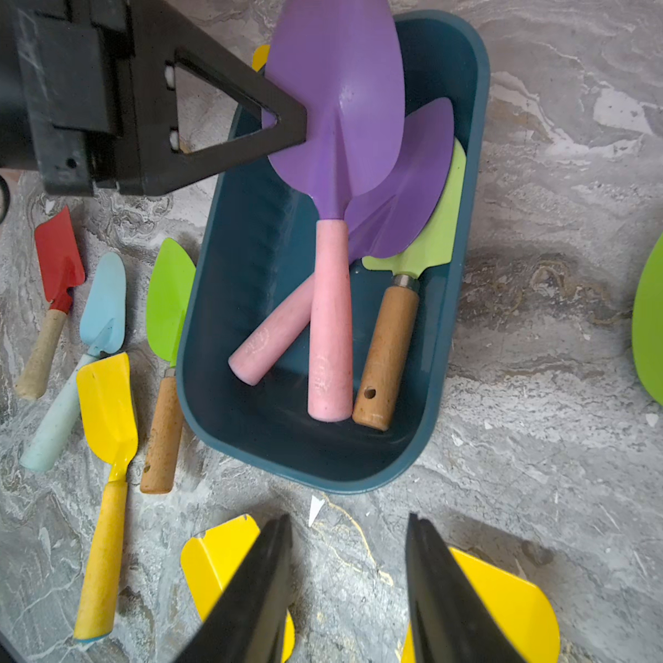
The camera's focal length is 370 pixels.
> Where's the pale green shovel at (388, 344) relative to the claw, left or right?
right
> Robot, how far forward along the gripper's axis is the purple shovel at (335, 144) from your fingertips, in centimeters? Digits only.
14.8
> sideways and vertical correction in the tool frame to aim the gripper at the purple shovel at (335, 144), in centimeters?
left: 1.0; up: 8.1
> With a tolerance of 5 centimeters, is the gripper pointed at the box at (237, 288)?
no
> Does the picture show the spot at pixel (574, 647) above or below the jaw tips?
below
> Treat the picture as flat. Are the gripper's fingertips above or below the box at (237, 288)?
below
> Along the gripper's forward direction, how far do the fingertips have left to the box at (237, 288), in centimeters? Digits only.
18.1
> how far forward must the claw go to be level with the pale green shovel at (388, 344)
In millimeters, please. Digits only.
126
